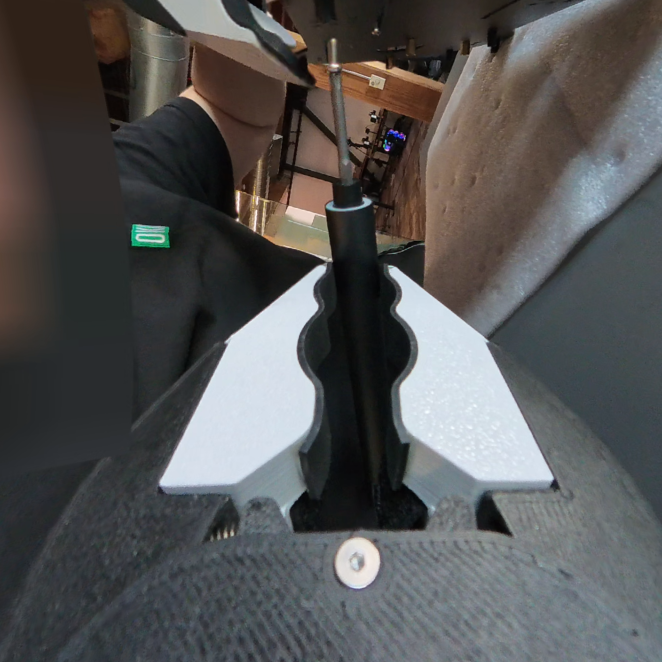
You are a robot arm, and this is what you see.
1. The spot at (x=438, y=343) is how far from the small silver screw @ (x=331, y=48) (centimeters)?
~9.5 cm
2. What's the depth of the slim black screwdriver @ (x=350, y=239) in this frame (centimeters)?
~12.4 cm
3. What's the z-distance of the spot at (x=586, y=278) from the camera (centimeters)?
~12.5 cm
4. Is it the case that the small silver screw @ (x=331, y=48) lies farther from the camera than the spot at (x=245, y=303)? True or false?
false
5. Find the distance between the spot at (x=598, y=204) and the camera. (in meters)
~0.121 m
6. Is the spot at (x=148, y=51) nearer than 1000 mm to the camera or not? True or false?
false
